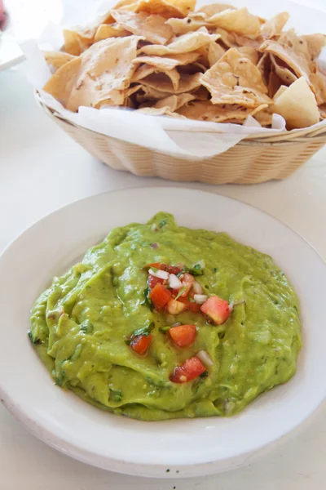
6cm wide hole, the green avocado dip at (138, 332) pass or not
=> No
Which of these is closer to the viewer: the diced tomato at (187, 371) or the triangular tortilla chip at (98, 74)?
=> The diced tomato
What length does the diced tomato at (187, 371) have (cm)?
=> 1.7cm
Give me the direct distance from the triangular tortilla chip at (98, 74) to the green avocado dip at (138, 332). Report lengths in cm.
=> 18.2cm
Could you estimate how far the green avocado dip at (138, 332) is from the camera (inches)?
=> 14.3in
